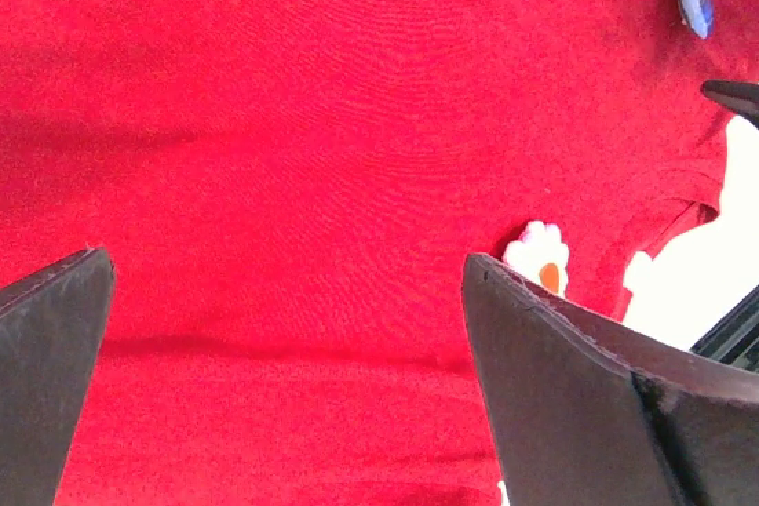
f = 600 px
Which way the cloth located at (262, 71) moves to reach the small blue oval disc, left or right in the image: right.
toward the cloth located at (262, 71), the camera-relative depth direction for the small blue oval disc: closer
